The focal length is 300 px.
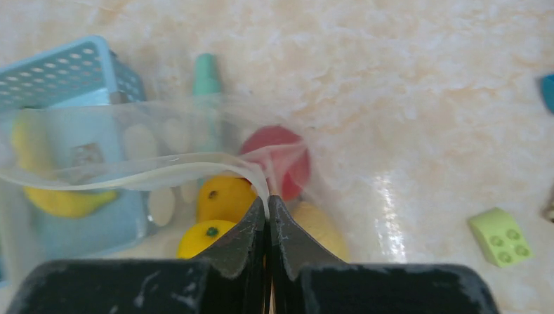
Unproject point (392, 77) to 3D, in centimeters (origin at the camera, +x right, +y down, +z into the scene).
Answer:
(12.7, -8.7, 33.4)

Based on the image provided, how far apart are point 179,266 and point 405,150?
1.072ft

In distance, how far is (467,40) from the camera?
32.7 cm

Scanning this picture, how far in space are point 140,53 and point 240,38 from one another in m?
0.128

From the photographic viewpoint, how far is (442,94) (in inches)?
12.78

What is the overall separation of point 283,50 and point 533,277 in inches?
13.74

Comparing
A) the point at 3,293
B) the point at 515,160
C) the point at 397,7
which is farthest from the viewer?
the point at 3,293

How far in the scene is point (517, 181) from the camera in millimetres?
306

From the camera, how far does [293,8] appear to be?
0.357 metres

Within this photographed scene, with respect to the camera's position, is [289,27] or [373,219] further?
[289,27]

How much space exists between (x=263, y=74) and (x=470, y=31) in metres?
0.231

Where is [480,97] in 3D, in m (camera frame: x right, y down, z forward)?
(0.216, -0.063, 0.319)

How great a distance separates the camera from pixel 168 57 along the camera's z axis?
0.372m

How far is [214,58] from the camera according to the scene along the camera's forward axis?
0.362 metres

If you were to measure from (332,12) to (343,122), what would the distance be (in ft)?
0.425

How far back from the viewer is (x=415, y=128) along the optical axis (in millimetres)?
325

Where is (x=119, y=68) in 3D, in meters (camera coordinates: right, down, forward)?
(-0.165, -0.093, 0.317)

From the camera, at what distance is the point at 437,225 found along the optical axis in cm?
31.1

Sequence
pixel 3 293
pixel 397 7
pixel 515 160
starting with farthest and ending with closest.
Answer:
pixel 3 293, pixel 397 7, pixel 515 160

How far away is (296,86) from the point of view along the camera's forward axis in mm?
347

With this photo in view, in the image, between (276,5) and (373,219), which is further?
(276,5)

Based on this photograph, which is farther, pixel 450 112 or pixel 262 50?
pixel 262 50

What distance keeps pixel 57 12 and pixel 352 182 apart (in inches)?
17.30
